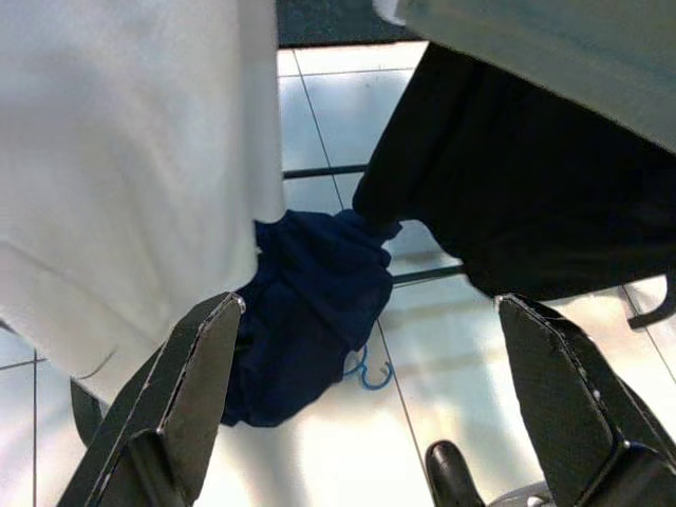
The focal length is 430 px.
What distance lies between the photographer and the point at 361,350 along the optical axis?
76.8cm

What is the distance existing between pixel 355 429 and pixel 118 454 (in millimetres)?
694

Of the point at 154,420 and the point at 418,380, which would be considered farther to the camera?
the point at 418,380

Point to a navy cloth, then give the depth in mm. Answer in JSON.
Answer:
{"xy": [312, 307], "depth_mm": 666}

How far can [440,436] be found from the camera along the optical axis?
72.4cm

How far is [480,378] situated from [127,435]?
2.625 ft

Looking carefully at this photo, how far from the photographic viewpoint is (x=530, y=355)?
0.312 ft

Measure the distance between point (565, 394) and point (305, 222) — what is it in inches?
25.11

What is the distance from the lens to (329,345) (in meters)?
0.682

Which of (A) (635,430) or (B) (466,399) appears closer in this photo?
(A) (635,430)

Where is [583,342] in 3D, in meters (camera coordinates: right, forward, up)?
(0.047, 0.083, -0.018)

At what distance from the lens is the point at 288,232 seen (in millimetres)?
692

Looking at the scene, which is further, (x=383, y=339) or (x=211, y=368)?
(x=383, y=339)

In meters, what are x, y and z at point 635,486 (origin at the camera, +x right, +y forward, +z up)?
(0.046, 0.066, -0.036)

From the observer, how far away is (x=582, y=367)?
7.7 cm

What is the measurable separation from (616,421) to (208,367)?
2.86 inches

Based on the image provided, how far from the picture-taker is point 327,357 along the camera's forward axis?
68.9cm

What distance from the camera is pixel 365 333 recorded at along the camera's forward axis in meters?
0.713
